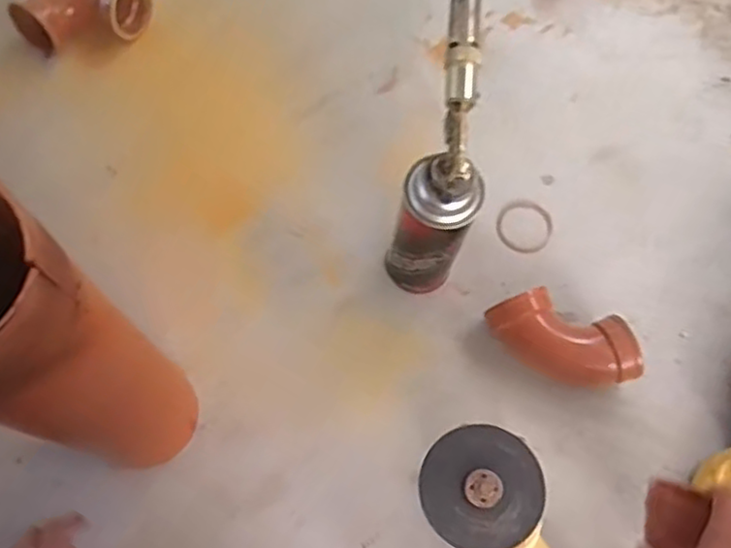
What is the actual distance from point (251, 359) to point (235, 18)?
379 mm

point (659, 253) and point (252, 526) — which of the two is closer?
point (252, 526)

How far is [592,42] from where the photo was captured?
0.804m

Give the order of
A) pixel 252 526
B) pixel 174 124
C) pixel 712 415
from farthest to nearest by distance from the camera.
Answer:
1. pixel 174 124
2. pixel 712 415
3. pixel 252 526

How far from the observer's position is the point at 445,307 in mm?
681

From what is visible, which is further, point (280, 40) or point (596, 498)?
point (280, 40)

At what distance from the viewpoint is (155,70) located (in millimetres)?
743

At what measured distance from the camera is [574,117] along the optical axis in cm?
76.9

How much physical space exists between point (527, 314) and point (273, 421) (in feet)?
0.838

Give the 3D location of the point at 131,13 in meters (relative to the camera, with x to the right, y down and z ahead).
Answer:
(-0.252, -0.277, 0.742)

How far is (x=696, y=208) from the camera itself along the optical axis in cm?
72.8

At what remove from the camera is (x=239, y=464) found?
23.97 inches

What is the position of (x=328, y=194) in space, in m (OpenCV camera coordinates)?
(-0.040, -0.081, 0.713)

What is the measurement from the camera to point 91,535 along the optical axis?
0.574 meters

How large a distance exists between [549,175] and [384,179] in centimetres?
17.8

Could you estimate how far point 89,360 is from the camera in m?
0.349

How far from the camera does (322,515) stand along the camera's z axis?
59.7 centimetres

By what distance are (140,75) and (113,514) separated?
1.501 feet

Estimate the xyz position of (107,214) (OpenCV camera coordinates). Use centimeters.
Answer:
(-26.7, -6.0, 69.4)

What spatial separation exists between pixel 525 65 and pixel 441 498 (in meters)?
0.499

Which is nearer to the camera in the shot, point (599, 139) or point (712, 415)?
point (712, 415)

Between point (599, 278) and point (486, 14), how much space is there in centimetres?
33.4

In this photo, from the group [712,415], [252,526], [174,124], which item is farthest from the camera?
[174,124]
